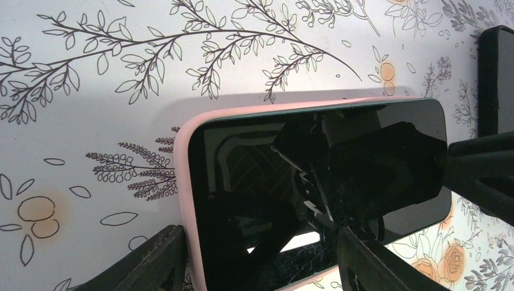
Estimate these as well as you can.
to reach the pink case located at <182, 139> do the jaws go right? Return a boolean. False
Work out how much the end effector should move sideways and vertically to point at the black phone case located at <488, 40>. Pointing the fingers straight at the black phone case located at <488, 40> calls for a shift of 17.7cm right and 5.9cm up.
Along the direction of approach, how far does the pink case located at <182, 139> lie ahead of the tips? Depth-wise, along the approach, the pink case located at <182, 139> lies in front of the fingers by 1.2cm.
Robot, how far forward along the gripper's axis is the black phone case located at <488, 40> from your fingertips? In the pointing direction, the distance still to close between the jaws and the black phone case located at <488, 40> is 15.0cm.
